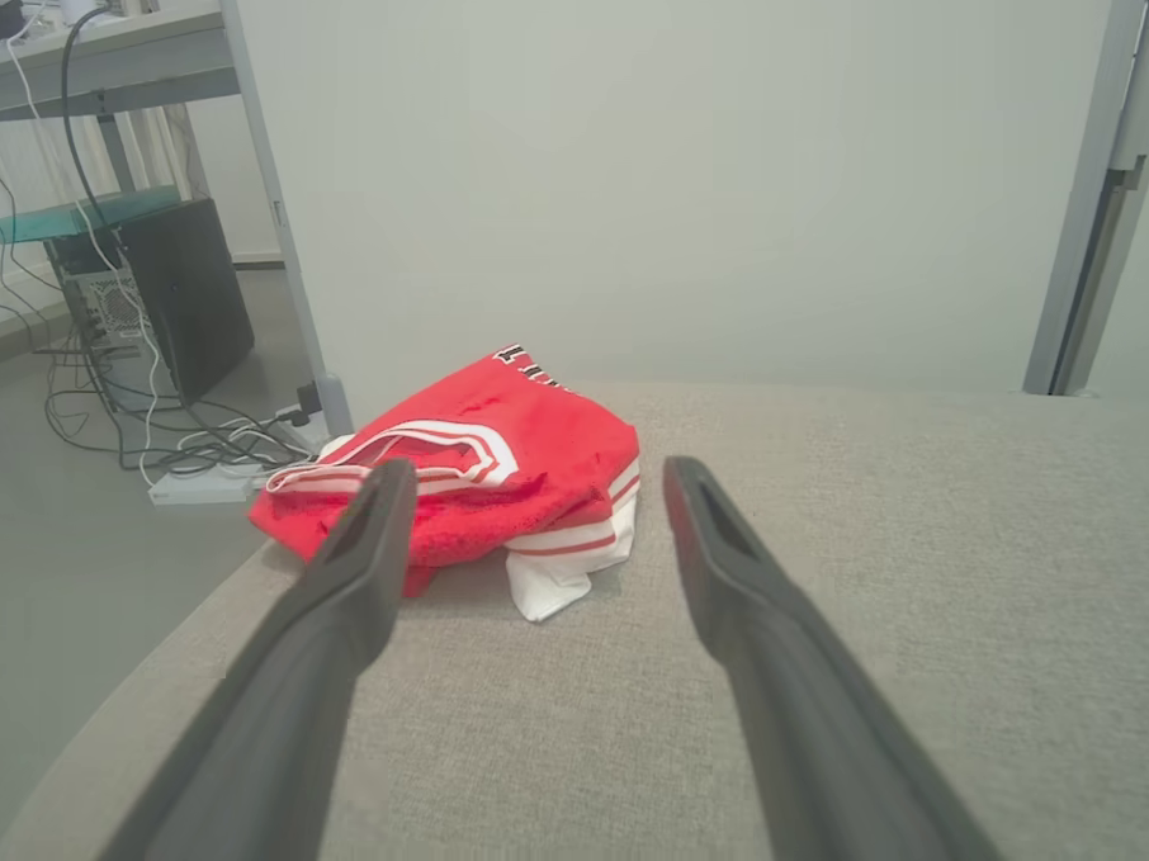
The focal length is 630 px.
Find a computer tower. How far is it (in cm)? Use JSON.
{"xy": [175, 263], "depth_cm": 151.6}
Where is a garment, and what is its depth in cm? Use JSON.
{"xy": [553, 485], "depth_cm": 27.4}
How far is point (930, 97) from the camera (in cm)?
63.7
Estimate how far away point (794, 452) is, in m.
0.394
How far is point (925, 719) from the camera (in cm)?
22.0
